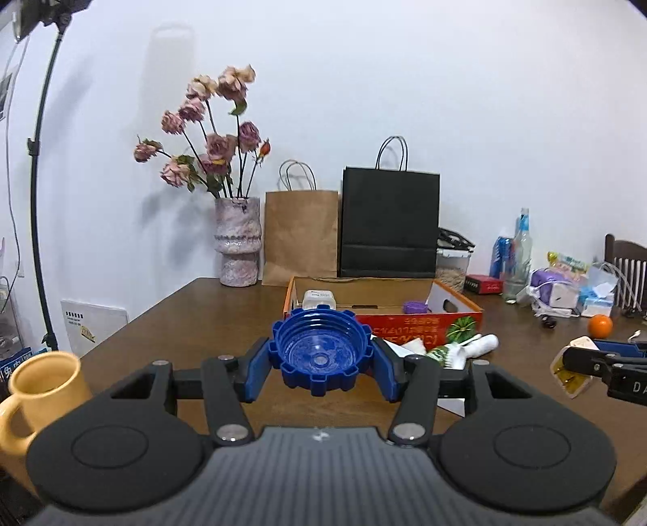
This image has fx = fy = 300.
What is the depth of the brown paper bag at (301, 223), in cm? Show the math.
Actual span ≈ 20.6 cm
Endpoints: (264, 222), (337, 224)
Span in the image = √((337 − 264)² + (224 − 222)²) = 73 px
Depth = focal length × actual span ÷ span in the image = 300 × 20.6 ÷ 73 = 84.7 cm
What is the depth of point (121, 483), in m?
0.036
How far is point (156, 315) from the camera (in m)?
0.562
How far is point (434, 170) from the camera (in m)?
0.816
